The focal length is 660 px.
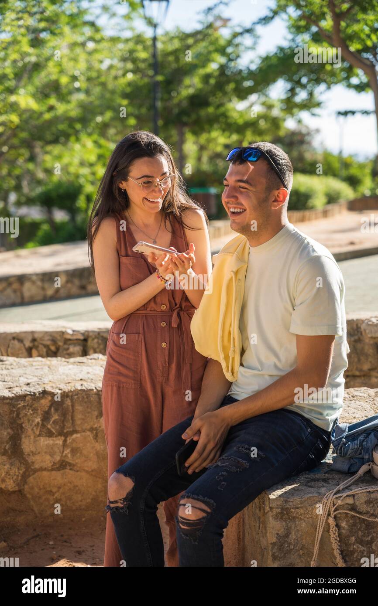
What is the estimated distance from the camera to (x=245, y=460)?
2.20 metres

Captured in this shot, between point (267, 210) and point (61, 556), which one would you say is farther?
point (61, 556)

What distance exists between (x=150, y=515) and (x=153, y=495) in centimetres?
8

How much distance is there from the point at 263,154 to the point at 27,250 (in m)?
12.5

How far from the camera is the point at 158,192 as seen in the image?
2781 mm

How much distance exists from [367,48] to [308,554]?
36.9 ft

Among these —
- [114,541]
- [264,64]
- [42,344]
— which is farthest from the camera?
[264,64]

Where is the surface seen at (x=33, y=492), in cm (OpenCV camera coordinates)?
(-87, 107, 368)

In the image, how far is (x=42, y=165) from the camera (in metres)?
20.8

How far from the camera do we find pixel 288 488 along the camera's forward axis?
228 cm

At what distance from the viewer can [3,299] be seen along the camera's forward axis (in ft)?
35.2

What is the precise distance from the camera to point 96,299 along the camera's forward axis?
10.4 metres

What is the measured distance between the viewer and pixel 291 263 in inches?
93.5

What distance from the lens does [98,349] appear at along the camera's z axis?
5371 millimetres

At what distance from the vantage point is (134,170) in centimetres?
277

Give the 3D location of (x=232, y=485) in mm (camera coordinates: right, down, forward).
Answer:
(143, 594, 2139)

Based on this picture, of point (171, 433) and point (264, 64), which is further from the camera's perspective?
point (264, 64)

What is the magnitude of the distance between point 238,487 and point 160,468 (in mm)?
360

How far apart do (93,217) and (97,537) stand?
1866 millimetres

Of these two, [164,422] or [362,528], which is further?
[164,422]

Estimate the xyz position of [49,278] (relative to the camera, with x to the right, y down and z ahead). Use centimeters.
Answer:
(-230, -41, 1084)

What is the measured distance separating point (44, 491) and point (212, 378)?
5.12 ft

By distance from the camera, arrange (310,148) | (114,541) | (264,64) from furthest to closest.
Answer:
(310,148) → (264,64) → (114,541)
